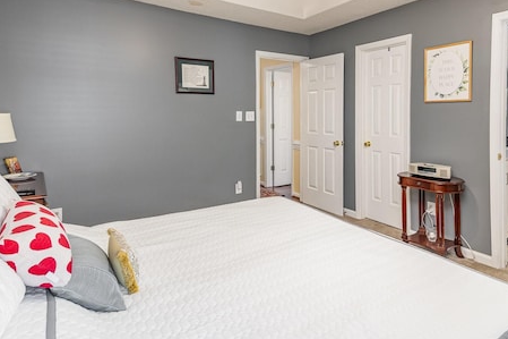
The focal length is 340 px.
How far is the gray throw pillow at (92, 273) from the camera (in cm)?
106.0
